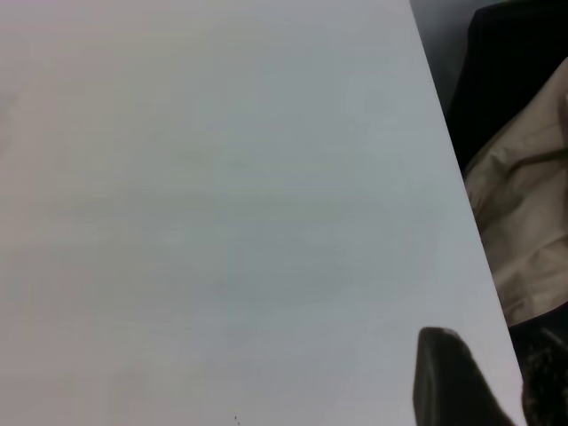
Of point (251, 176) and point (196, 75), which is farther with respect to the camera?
point (196, 75)

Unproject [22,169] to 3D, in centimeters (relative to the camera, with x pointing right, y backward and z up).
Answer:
(-23.8, -50.5, 4.4)

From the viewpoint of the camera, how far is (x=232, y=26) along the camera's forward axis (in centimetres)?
63.3

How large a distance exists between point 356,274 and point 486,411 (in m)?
0.410

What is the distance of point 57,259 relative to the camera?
466 mm

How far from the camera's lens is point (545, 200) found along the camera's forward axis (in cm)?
68.4

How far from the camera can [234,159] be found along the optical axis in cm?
54.1

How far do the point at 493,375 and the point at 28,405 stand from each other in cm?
37.4

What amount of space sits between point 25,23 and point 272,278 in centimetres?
39.8

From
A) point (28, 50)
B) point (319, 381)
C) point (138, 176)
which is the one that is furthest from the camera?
point (28, 50)

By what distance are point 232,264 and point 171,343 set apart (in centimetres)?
8.6

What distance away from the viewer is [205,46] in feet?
2.009

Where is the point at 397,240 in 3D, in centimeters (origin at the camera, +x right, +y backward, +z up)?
(11.3, -51.9, -2.2)

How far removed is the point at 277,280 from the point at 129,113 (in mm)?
234

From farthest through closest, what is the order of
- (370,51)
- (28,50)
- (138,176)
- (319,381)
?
(370,51)
(28,50)
(138,176)
(319,381)

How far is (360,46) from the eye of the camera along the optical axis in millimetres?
643

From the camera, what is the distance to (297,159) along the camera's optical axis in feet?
1.807

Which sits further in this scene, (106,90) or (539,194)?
(539,194)

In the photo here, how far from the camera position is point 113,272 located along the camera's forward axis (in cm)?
46.6

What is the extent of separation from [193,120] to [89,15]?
0.613ft

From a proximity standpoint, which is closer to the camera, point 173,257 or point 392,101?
point 173,257

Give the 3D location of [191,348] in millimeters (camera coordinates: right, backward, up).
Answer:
(-72, -442, -107)

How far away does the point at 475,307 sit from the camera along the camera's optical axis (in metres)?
0.496
